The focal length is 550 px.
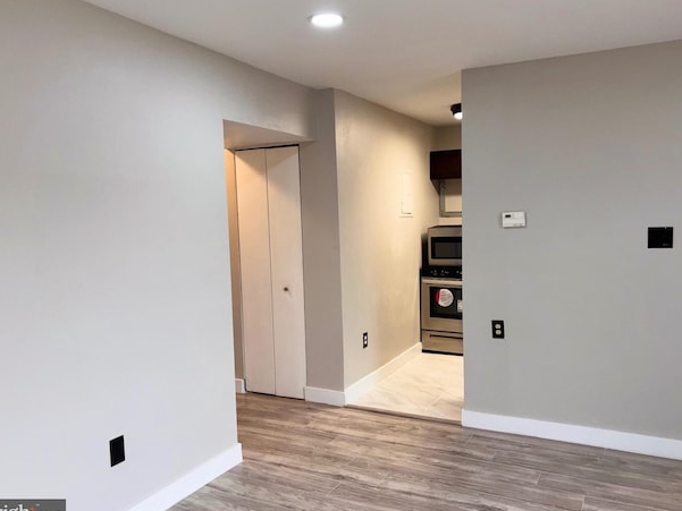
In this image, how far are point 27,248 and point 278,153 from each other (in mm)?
2340

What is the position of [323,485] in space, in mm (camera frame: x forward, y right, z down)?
(2897, -90, 1215)

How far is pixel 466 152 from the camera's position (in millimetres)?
3543

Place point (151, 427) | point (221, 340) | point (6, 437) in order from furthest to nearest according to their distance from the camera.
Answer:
point (221, 340), point (151, 427), point (6, 437)

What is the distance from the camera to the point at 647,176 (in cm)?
311

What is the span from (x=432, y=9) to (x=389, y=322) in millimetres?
2924

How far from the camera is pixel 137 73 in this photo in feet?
8.32

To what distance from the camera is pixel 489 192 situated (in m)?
3.50

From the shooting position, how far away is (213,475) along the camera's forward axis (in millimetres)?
3000

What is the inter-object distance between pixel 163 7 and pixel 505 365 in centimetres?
279

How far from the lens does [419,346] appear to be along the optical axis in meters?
5.44

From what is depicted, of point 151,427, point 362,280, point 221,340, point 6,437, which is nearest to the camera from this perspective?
point 6,437

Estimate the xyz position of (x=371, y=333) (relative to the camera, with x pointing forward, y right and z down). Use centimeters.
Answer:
(449, 25, 64)

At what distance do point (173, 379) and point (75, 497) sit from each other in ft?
2.23

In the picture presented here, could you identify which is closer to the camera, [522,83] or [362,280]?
[522,83]

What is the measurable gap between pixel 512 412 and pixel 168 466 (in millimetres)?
2113

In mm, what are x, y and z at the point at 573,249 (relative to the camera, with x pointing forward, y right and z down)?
(3302, 1397, -34)

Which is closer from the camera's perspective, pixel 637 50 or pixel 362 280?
pixel 637 50

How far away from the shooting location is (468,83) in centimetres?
349

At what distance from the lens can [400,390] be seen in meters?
4.38

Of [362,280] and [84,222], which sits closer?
[84,222]

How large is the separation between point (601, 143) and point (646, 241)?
62cm

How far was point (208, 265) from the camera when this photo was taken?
9.80 feet
